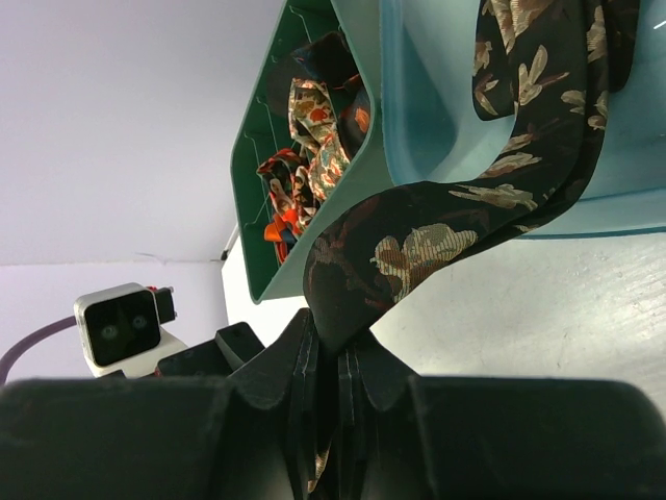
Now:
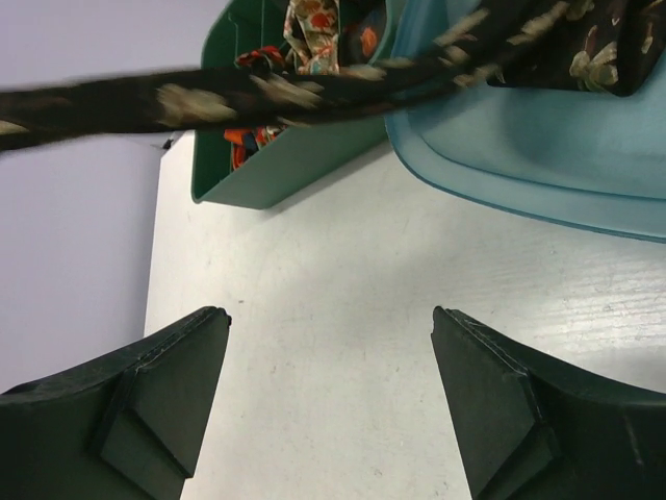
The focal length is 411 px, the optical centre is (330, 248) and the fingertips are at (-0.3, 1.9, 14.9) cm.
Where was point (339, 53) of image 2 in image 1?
[341, 137]
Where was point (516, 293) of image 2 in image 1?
[583, 310]
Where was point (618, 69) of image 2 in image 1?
[609, 66]
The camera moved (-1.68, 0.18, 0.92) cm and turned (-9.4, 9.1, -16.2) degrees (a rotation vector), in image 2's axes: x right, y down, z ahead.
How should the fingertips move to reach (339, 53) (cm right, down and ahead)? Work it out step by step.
Match in image 1: (341, 137)
Lens distortion: small
With the camera's turn undone = (341, 137) rotated by (9.4, -9.1, 16.2) degrees = (317, 60)
Parallax in x = 317 − 339 = -22 px
Pixels from centre = 317 − 330 = -13 px
Depth = (focal length × move right − pixels from centre × move ahead) / parallax = (411 × (-1.68) − (-13) × 0.92) / (-22) = (-690.48 − (-11.96)) / (-22) = -678.52 / (-22) = 30.8 cm
Right of the camera = (x − centre x) × depth / focal length = (339 − 330) × 30.8 / 411 = 0.7 cm
Down from the camera = (y − centre y) × depth / focal length = (53 − 248) × 30.8 / 411 = -14.6 cm
From the fingertips = (right, down, depth) − fingertips = (0.7, -14.6, 30.8) − (-0.3, 1.9, 14.9) = (1.0, -16.5, 15.9) cm
Between the fingers? no
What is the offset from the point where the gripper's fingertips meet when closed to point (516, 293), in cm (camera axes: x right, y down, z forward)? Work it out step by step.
Match in image 1: (583, 310)
Lens distortion: small
With the camera's turn undone = (583, 310) rotated by (9.4, -9.1, 16.2) degrees = (482, 294)
Parallax in x = 482 − 516 = -34 px
Pixels from centre = 482 − 330 = 152 px
Depth = (focal length × move right − pixels from centre × move ahead) / parallax = (411 × (-1.68) − 152 × 0.92) / (-34) = (-690.48 − 139.84) / (-34) = -830.32 / (-34) = 24.4 cm
Right of the camera = (x − centre x) × depth / focal length = (516 − 330) × 24.4 / 411 = 11.0 cm
Down from the camera = (y − centre y) × depth / focal length = (293 − 248) × 24.4 / 411 = 2.7 cm
From the fingertips = (right, down, depth) − fingertips = (11.0, 2.7, 24.4) − (-0.3, 1.9, 14.9) = (11.3, 0.8, 9.5) cm
Between the fingers? no
